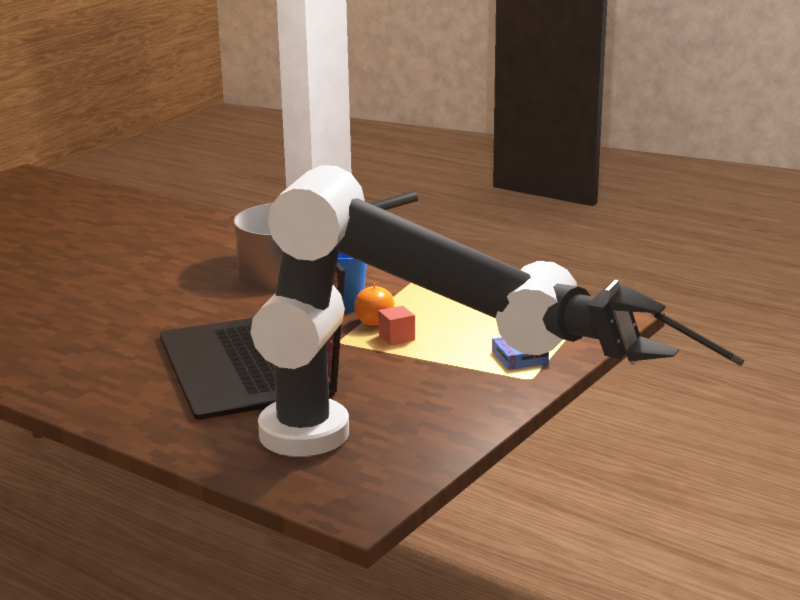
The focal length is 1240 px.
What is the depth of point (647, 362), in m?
3.52
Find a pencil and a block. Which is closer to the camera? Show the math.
Pencil: pixel (699, 338), depth ≈ 159.1 cm
Block: pixel (396, 325), depth ≈ 213.2 cm
Depths: 159.1 < 213.2
Closer: pencil
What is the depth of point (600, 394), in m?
3.34
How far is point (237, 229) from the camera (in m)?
2.38
